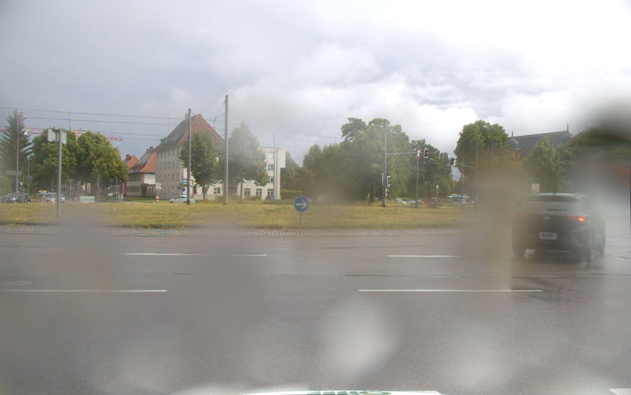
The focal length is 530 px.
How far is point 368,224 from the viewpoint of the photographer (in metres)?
20.2

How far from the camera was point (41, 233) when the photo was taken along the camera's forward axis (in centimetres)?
1623

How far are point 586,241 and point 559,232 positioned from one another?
575 millimetres

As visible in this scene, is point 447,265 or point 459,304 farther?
point 447,265

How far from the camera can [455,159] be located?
6552 cm

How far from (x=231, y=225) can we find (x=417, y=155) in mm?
42503

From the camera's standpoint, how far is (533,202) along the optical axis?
12413 mm

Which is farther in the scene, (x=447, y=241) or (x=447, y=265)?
(x=447, y=241)

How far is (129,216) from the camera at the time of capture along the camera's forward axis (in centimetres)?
2206

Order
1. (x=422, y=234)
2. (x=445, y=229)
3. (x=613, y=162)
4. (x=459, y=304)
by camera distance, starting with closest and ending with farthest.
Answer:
(x=459, y=304) → (x=422, y=234) → (x=445, y=229) → (x=613, y=162)

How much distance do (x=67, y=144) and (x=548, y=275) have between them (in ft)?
57.4

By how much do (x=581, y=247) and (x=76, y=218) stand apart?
55.9 feet

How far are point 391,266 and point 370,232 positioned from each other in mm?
7266

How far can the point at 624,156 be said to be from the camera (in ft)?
212

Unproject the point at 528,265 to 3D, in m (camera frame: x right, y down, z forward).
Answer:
(4.52, 1.46, 11.51)

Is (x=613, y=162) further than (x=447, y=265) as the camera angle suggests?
Yes

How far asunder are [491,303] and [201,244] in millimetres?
8775

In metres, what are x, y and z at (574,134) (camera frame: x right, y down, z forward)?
(29.60, -6.64, 61.77)

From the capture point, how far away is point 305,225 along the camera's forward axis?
19576 mm

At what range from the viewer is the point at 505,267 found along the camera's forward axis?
35.3ft

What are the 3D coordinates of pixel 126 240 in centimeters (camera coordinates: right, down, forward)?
(-546, 123, 1495)

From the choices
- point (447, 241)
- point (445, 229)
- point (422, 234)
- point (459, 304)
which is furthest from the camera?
point (445, 229)

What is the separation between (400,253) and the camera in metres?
12.8
